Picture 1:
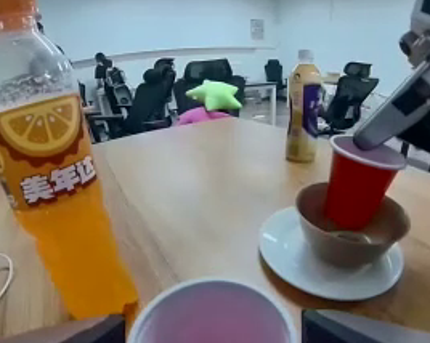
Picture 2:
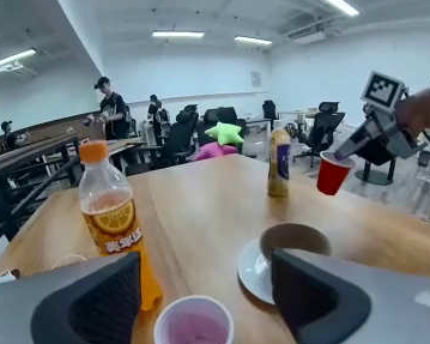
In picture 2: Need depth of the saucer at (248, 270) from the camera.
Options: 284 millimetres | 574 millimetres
284 millimetres
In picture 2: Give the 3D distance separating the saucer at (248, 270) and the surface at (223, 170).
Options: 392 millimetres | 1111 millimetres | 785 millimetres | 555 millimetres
555 millimetres
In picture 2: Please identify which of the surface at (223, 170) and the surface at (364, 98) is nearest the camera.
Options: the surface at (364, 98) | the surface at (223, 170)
the surface at (364, 98)
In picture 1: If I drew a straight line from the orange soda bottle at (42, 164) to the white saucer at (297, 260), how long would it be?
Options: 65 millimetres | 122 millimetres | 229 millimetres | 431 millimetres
229 millimetres
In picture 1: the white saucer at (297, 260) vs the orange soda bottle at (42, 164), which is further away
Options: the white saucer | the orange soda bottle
the white saucer
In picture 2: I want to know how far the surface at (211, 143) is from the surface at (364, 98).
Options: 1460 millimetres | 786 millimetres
1460 millimetres
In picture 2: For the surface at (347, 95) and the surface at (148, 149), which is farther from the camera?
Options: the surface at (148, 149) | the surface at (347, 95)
the surface at (347, 95)
